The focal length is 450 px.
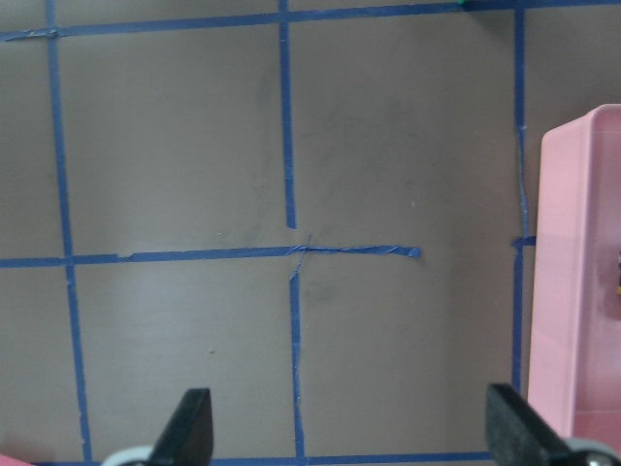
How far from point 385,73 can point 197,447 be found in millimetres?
408

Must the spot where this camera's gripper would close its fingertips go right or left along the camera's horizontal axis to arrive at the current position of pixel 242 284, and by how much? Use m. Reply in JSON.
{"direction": "left", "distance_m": 0.087}

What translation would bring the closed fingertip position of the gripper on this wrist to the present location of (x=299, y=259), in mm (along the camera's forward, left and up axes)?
(317, 25, 31)

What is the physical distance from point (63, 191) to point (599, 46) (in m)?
0.57

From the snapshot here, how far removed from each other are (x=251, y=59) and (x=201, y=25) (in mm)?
61

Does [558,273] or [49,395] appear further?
[49,395]

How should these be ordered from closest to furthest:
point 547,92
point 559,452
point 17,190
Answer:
point 559,452
point 547,92
point 17,190

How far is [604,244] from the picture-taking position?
0.46 metres

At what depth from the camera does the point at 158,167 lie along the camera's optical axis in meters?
0.47

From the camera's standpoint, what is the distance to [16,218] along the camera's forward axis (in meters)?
0.48

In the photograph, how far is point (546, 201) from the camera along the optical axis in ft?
1.45

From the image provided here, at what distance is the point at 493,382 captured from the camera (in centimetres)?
48.6

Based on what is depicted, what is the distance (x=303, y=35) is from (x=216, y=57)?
90mm

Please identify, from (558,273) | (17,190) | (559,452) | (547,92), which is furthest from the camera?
(17,190)

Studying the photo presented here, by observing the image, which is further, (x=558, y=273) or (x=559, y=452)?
(x=558, y=273)

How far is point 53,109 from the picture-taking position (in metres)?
0.47

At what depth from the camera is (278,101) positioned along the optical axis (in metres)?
0.46

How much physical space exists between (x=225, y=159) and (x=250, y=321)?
6.88 inches

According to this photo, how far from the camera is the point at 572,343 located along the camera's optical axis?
382mm

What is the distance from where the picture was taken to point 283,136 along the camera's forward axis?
463 mm

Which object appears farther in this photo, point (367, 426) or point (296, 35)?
point (367, 426)

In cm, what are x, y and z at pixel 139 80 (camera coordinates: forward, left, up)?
(46.2, 17.7, 15.8)

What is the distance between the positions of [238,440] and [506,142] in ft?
1.41

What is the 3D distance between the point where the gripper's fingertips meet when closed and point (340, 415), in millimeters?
365

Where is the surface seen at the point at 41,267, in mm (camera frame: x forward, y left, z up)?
(488, 294, -36)

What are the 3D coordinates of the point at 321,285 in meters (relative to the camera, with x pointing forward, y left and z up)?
(0.480, -0.010, -0.055)

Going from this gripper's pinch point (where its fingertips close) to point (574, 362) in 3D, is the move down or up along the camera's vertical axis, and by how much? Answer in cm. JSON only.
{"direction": "down", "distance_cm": 5.1}
